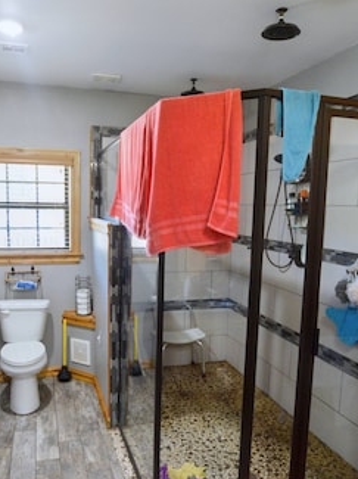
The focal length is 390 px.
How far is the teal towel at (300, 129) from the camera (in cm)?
147.6
